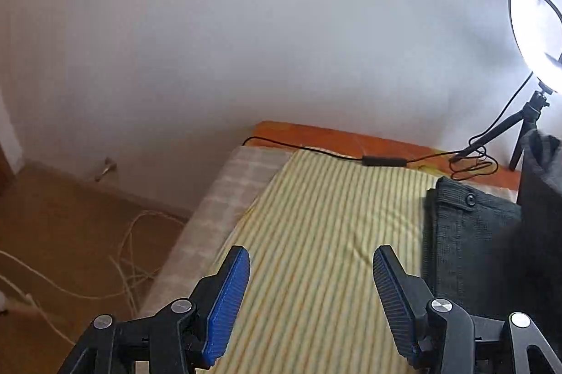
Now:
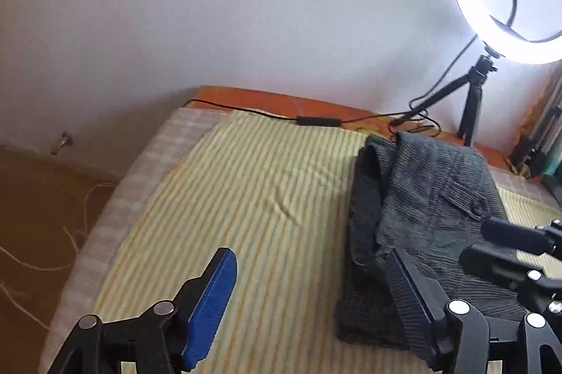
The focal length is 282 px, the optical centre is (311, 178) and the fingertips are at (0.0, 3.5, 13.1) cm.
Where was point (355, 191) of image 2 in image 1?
[426, 234]
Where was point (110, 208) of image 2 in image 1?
[178, 254]
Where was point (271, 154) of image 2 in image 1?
[344, 198]
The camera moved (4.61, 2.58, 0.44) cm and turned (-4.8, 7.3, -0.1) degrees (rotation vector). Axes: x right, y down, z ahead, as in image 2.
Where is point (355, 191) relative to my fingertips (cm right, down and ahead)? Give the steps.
Same point in image 1: (426, 234)
Lens distortion: too large to triangulate
Depth ≈ 28.1 cm
Right of the camera = (x - centre x) · depth / focal length = (355 - 311) · 28.1 / 282 = 4.4 cm
Down from the camera = (y - centre y) · depth / focal length = (191 - 178) · 28.1 / 282 = 1.3 cm
Offset = (right, down, depth) - fingertips = (4.4, 1.3, 28.1) - (0.0, 3.5, 13.1) = (4.4, -2.2, 15.0) cm
Between the fingers? no
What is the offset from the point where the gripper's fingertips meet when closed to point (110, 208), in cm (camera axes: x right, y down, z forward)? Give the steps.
Same point in image 1: (178, 254)
Lens distortion: too large to triangulate
Depth ≈ 25.4 cm
Right of the camera ≈ -22.5 cm
Down from the camera ≈ 3.4 cm
Offset = (right, down, depth) - fingertips = (-22.5, 3.4, 25.4) - (0.0, 3.5, 13.1) = (-22.5, -0.1, 12.3) cm
Between the fingers? no
